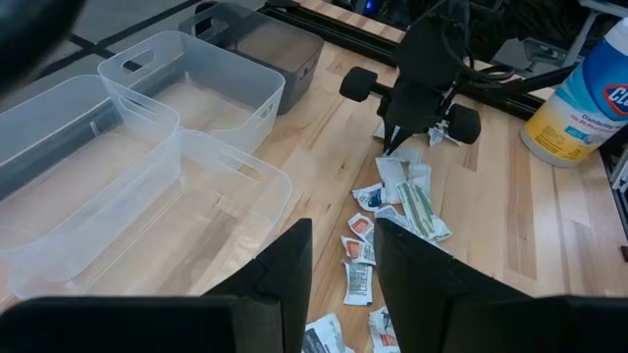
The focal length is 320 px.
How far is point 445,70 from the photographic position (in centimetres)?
31.9

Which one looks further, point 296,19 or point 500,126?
point 296,19

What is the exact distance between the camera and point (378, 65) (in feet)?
2.146

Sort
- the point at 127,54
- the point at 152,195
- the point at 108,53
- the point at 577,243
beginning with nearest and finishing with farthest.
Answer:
1. the point at 152,195
2. the point at 127,54
3. the point at 577,243
4. the point at 108,53

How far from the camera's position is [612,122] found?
46.7 centimetres

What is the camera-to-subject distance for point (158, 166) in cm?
34.2

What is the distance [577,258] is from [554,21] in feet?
5.749

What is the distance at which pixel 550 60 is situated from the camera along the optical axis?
1.843 metres

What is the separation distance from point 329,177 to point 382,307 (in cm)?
17.9

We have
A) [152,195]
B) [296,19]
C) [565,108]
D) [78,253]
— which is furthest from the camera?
[296,19]

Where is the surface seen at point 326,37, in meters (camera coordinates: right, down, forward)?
(0.022, -0.304, 0.679)

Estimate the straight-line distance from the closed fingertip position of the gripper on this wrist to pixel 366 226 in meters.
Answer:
0.288

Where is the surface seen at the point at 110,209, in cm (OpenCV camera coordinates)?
(-20.1, 2.9, 30.9)

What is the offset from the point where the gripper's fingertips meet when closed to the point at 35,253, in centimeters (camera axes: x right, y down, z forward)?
(-22.9, 3.9, 13.6)

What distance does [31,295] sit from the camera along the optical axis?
282mm

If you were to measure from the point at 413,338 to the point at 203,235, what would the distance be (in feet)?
1.017

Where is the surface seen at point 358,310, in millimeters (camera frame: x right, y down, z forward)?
(44, 135, 326)

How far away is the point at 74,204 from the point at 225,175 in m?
0.164

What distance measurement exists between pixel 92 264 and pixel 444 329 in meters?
0.351

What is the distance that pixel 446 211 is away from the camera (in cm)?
43.5

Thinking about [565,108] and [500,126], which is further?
[500,126]

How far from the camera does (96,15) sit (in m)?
2.060

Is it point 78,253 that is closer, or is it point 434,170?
point 78,253

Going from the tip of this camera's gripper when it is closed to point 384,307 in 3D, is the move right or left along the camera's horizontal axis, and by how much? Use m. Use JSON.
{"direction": "right", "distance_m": 0.058}

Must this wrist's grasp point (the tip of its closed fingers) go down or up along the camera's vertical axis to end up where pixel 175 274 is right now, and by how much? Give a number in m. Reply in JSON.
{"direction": "down", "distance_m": 0.075}

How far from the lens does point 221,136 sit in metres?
0.350

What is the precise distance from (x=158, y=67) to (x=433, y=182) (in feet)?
1.418
